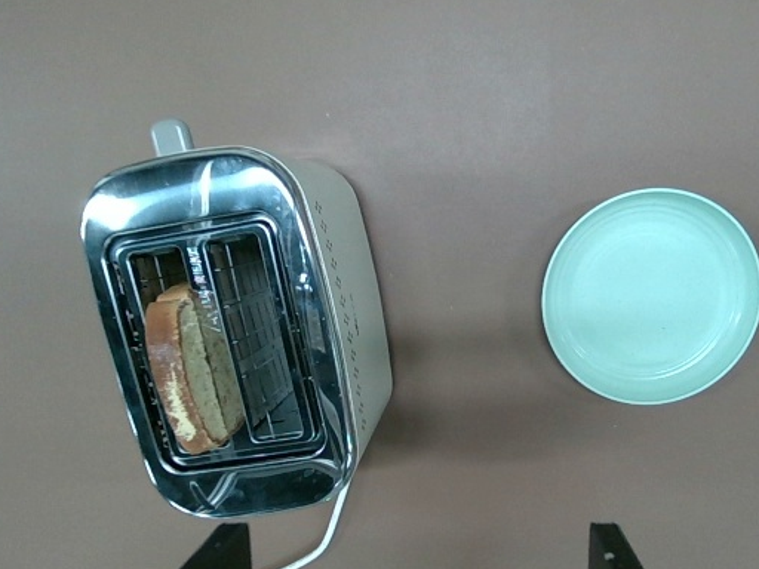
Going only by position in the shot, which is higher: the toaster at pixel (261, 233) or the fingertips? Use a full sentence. The toaster at pixel (261, 233) is higher in the shot.
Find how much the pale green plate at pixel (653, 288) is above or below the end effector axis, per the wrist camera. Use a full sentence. Seen from the wrist camera, the pale green plate sits off the gripper axis vertically, at 0.057 meters up.
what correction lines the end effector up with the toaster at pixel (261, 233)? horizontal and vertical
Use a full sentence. Lining up the fingers on the toaster means moving them 0.113 meters to the left and 0.097 meters up.
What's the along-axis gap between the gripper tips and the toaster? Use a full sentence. Only counting the approach direction, the toaster is forward of the fingertip plane by 0.204 meters.
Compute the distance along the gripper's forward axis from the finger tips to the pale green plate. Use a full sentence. The approach-axis offset between the TCP and the pale green plate is 0.375 meters.
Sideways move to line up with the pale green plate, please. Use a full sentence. For the fingers to line up with the pale green plate, the hand should shift 0.190 meters to the right.
